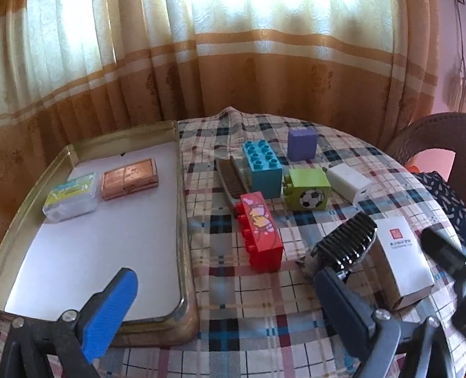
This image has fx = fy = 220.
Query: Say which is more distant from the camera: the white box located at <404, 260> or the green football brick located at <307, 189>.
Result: the green football brick
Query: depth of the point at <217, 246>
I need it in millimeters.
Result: 183 millimeters
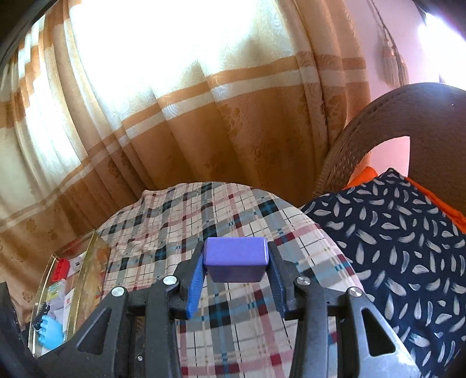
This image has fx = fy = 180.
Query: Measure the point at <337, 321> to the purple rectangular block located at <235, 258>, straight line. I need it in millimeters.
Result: 66 millimeters
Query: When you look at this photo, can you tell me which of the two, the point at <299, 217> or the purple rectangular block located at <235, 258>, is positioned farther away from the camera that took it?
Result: the point at <299, 217>
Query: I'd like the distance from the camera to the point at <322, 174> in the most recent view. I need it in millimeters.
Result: 317 millimeters
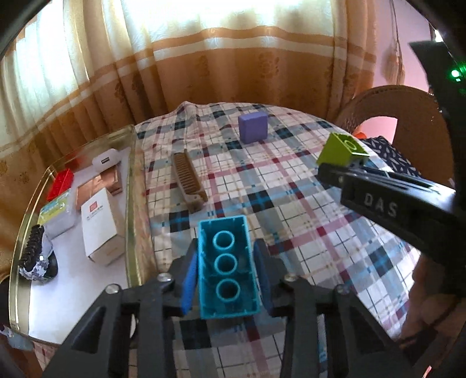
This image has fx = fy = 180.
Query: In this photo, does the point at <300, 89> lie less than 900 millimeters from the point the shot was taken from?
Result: yep
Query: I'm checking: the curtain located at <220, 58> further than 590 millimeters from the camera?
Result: nope
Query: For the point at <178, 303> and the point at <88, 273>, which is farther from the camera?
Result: the point at <88, 273>
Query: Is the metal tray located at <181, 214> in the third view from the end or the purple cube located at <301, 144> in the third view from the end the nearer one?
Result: the metal tray
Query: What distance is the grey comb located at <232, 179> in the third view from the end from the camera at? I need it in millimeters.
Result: 237 millimeters
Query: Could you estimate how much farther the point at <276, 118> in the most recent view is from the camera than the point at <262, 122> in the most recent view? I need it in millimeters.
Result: 44 millimeters
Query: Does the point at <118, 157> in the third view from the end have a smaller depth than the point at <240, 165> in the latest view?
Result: nope
